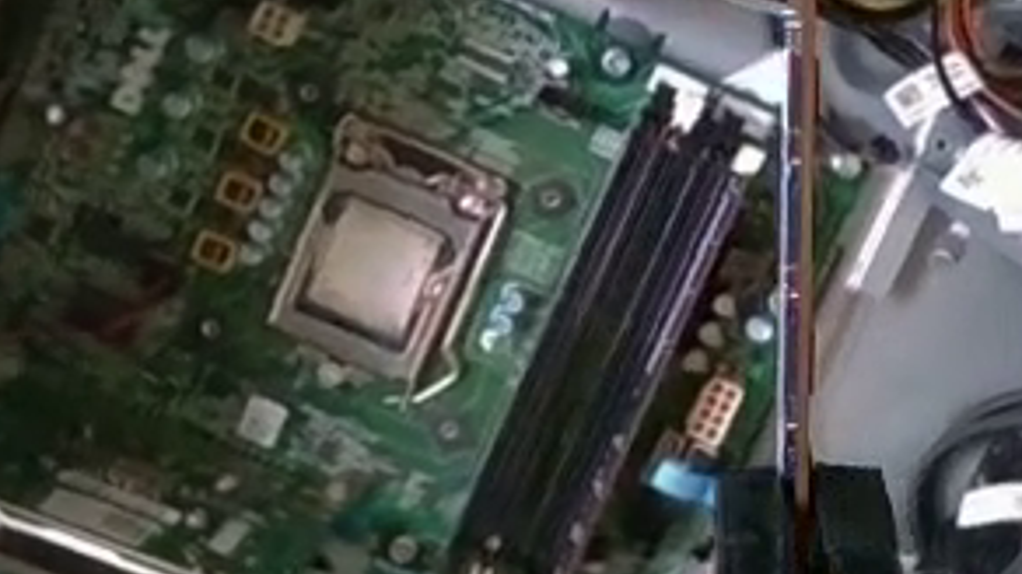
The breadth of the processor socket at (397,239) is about 0.050 m.
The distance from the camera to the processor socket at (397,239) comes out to 0.395 m.
